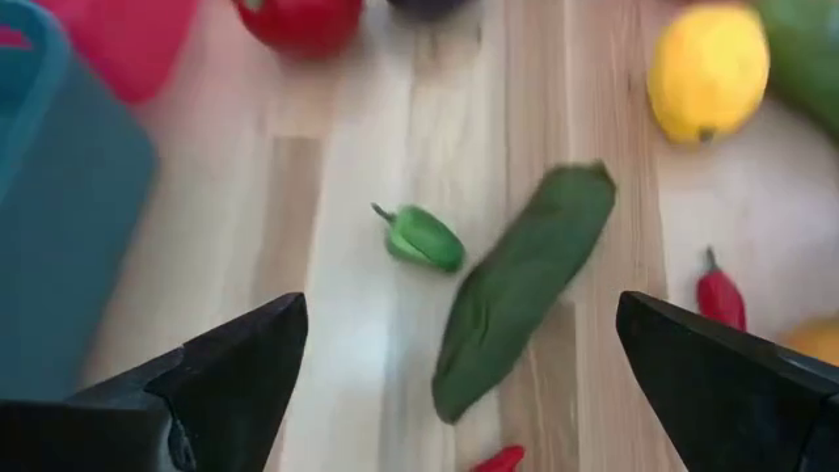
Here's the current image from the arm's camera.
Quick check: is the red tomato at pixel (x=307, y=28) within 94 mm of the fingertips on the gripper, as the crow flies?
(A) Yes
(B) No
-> (B)
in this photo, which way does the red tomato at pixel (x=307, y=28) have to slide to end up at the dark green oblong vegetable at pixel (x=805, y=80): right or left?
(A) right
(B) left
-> (A)
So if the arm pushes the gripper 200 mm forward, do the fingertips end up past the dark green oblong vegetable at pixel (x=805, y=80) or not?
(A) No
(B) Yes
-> (B)
